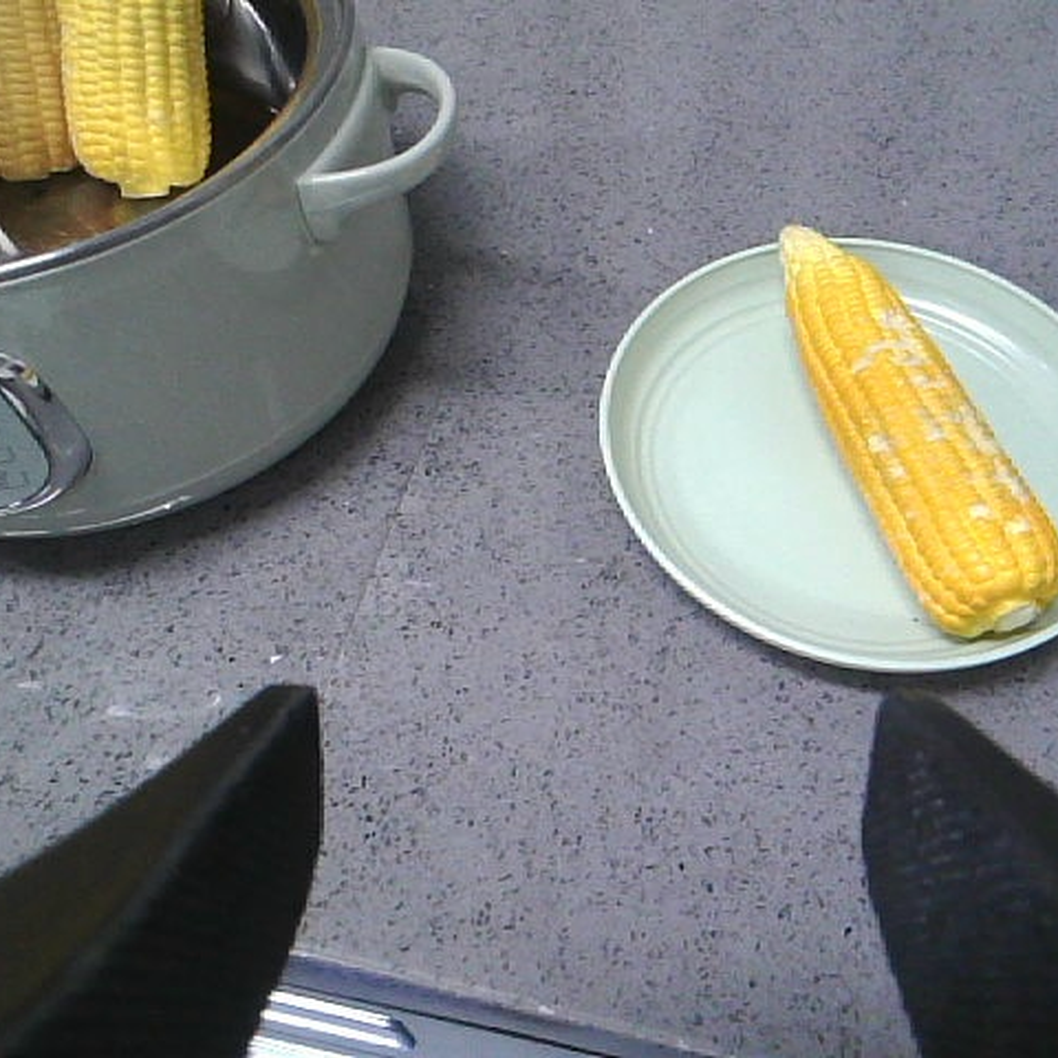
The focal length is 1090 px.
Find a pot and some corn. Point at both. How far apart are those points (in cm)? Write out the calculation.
Pot: pixel (113, 358), depth ~ 31.6 cm
Corn: pixel (975, 545), depth ~ 34.1 cm
Gap in the image plane ~ 26.2 cm
Depth gap = 34.1 - 31.6 = 2.5 cm
Straight-line distance = sqrt(gap in the image plane**2 + depth gap**2) = sqrt(26.2**2 + 2.5**2) = 26.3 cm
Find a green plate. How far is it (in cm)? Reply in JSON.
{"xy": [730, 483], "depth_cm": 40.4}
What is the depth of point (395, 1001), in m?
0.314
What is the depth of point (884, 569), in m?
0.383
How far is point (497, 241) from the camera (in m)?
0.491
